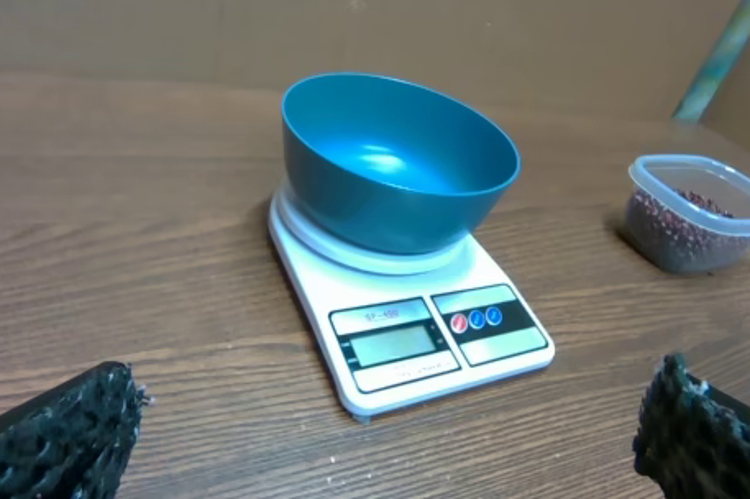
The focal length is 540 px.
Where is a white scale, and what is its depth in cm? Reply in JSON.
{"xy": [427, 329], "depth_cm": 32.9}
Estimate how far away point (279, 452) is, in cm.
26.0
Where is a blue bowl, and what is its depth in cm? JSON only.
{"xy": [402, 163], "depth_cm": 44.7}
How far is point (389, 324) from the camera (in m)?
0.323
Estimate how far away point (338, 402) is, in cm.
29.2
